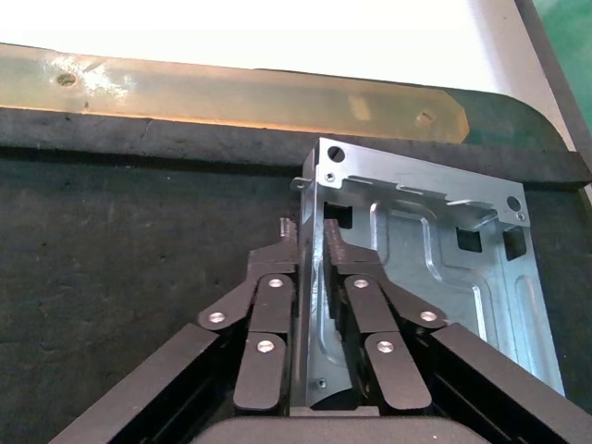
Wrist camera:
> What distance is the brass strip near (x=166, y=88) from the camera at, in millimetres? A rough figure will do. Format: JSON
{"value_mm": 196}
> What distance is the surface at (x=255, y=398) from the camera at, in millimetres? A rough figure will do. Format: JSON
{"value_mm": 72}
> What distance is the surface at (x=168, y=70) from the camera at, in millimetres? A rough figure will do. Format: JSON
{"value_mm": 201}
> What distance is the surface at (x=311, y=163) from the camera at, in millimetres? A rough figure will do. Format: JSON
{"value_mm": 171}
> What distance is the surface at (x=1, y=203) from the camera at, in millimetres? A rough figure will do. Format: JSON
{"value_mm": 153}
